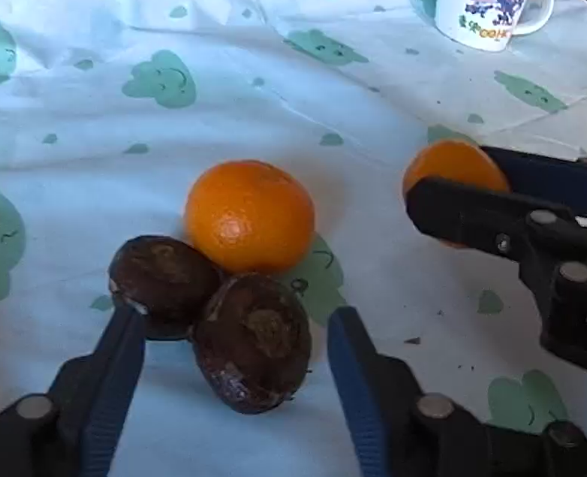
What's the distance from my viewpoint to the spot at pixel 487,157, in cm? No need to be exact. 15cm
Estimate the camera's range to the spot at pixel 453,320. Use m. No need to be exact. 0.17m
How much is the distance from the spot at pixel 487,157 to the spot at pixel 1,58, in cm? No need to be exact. 31cm
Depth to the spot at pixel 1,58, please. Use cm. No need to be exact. 26cm
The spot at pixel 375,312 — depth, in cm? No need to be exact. 17cm
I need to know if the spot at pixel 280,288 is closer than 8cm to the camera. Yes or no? No
